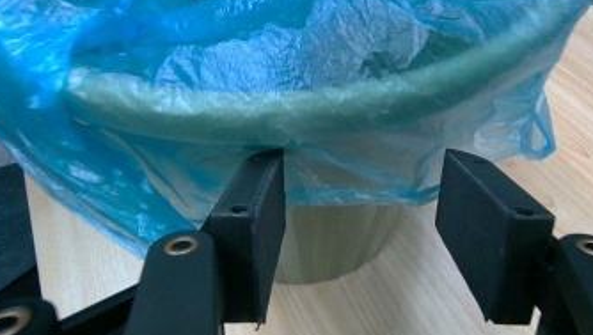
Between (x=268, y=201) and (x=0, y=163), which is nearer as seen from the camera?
(x=268, y=201)

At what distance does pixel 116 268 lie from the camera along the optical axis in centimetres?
27.6

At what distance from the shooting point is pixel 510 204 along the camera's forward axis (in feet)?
0.24

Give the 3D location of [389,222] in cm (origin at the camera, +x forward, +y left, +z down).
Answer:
(24.9, -6.1, 3.6)

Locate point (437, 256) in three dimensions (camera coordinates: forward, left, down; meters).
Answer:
(0.265, -0.099, 0.062)

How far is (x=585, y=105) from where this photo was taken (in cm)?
33.4

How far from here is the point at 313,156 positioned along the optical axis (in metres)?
0.10

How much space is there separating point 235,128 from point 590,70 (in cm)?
41.9

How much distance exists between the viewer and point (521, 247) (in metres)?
0.07

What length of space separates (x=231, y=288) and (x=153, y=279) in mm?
17

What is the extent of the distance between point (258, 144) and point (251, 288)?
0.110ft

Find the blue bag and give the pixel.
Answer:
(339, 48)

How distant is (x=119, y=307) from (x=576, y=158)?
0.35m

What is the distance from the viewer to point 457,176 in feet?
0.30

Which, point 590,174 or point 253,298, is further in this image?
point 590,174

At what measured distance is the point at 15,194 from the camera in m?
0.33

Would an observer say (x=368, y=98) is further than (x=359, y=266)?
No

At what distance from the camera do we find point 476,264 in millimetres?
80
